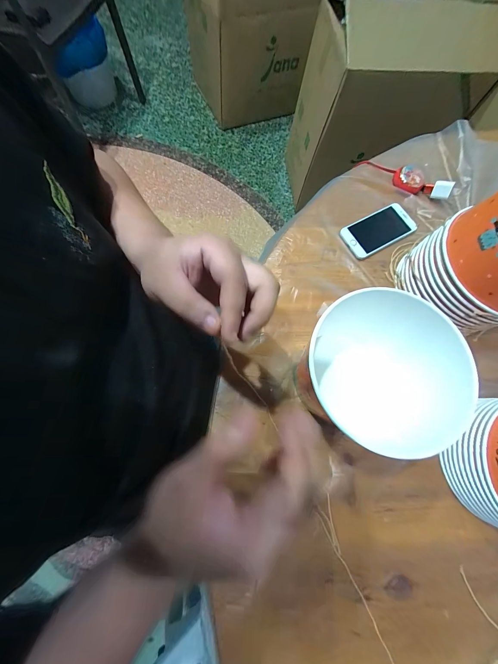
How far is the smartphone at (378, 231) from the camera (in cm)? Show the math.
Opposite edges: (347, 247), (408, 215)
True size across the view ≈ 12.2 cm
Apparent size = √((408 − 347)² + (247 − 215)²) = 69 px
Focal length ≈ 250 px
Distance = focal length × true size ÷ apparent size = 250 × 12.2 ÷ 69 = 44.2 cm
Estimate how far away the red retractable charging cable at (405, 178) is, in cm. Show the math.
Opposite edges: (358, 162), (448, 197)
True size across the view ≈ 17.8 cm
Apparent size = √((448 − 358)² + (197 − 162)²) = 97 px
Distance = focal length × true size ÷ apparent size = 250 × 17.8 ÷ 97 = 45.9 cm
